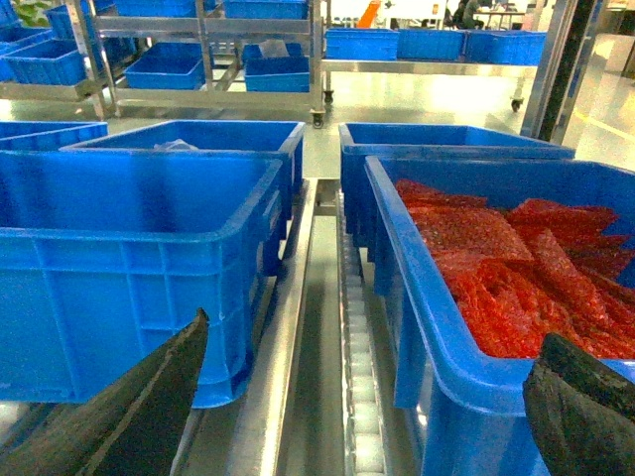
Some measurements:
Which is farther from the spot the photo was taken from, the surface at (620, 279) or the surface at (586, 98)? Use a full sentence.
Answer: Comparing the surface at (620, 279) with the surface at (586, 98), the object at greater depth is the surface at (586, 98).
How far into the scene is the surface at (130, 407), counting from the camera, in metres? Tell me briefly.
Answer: The surface at (130, 407) lies at roughly 0.071m from the camera.
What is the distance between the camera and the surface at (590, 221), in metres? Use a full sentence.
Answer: The image puts the surface at (590, 221) at a depth of 0.512m.
